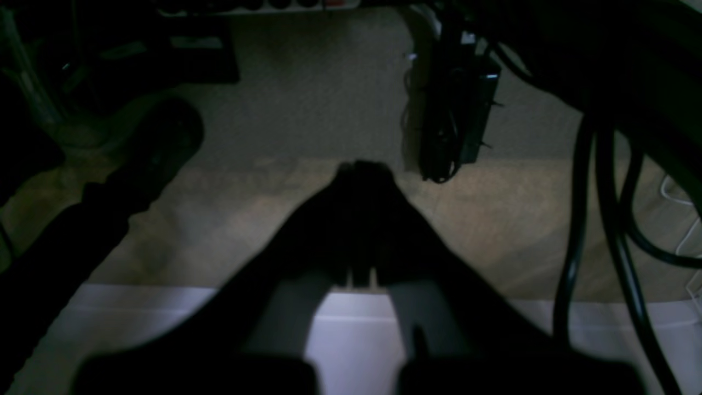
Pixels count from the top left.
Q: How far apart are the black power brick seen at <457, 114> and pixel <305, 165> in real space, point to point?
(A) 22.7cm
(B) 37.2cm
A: (B)
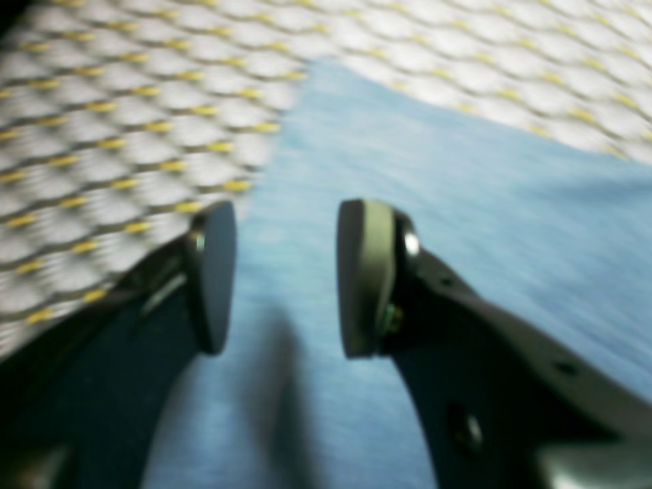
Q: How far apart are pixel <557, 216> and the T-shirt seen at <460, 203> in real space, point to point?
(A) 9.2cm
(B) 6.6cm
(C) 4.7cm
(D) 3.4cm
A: (C)
